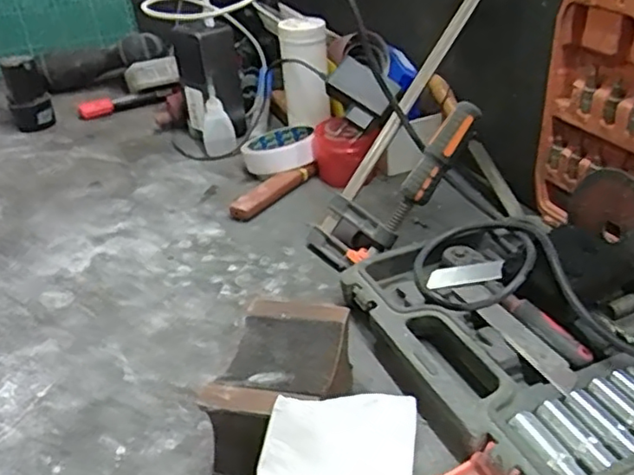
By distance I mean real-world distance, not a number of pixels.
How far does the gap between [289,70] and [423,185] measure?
0.273 metres

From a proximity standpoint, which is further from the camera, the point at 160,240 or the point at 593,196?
the point at 160,240

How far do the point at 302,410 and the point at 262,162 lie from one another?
0.397 m

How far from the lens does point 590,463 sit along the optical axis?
31.9 cm

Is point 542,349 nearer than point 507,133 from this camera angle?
Yes

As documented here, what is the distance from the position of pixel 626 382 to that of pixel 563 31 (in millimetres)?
262

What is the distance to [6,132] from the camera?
32.39 inches

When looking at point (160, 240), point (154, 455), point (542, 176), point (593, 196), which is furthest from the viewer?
point (160, 240)

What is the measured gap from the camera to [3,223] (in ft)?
2.103

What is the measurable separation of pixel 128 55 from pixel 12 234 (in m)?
0.365

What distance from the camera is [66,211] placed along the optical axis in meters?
0.660

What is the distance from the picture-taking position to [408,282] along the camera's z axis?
491 mm

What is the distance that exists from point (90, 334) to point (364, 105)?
0.327 m

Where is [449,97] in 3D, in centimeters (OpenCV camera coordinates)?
(13.9, -14.6, 65.2)

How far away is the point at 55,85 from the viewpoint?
0.935 meters

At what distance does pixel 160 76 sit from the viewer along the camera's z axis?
896 millimetres

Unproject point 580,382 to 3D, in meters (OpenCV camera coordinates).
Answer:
(0.160, 0.088, 0.369)

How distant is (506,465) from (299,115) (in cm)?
49.8

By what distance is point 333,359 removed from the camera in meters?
0.370

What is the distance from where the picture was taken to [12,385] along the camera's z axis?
45.1 cm

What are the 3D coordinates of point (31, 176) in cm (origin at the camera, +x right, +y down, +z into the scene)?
(-30.5, -6.6, 72.2)

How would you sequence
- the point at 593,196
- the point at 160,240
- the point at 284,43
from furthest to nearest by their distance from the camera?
the point at 284,43, the point at 160,240, the point at 593,196
